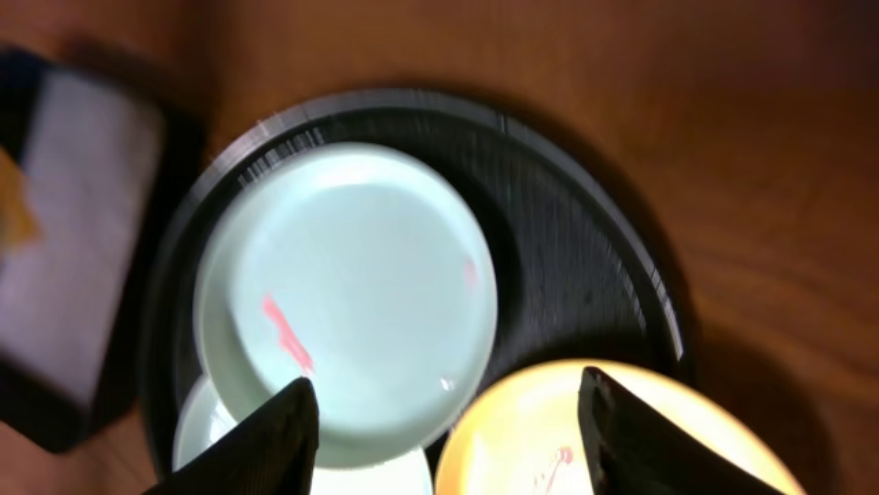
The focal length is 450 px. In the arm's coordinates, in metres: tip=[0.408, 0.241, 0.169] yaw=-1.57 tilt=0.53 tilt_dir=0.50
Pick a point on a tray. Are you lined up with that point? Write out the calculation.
Tray: at (594, 303)
Where the gripper would land: (517, 313)
Gap right in the picture ~ 0.044 m
Gap up in the picture ~ 0.008 m
Picture right, in the arm's axes = (cos(yaw), sin(yaw)) = (cos(-1.57), sin(-1.57)) = (0.001, -1.000)
Picture up, in the arm's axes = (-sin(yaw), cos(yaw)) = (1.000, 0.001)
Move = gap right * picture right + gap up * picture up = 0.044 * (0.001, -1.000) + 0.008 * (1.000, 0.001) = (0.008, -0.044) m
Target = tip + move = (0.408, 0.241) + (0.008, -0.044) = (0.416, 0.197) m
Distance to move = sqrt(0.008**2 + (-0.044)**2) = 0.045 m
Lined up (within 0.02 m)? 0.045 >= 0.02, so no
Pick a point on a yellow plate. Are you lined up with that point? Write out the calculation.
Yellow plate: at (514, 447)
Where the gripper would land: (517, 313)
Gap right in the picture ~ 0.000 m
Gap up in the picture ~ -0.077 m
Picture right, in the arm's axes = (cos(yaw), sin(yaw)) = (cos(-1.57), sin(-1.57)) = (0.001, -1.000)
Picture up, in the arm's axes = (-sin(yaw), cos(yaw)) = (1.000, 0.001)
Move = gap right * picture right + gap up * picture up = 0.000 * (0.001, -1.000) + (-0.077) * (1.000, 0.001) = (-0.077, 0.000) m
Target = tip + move = (0.408, 0.241) + (-0.077, 0.000) = (0.331, 0.241) m
Distance to move = sqrt((-0.077)**2 + 0.000**2) = 0.077 m
Lined up (within 0.02 m)? 0.077 >= 0.02, so no
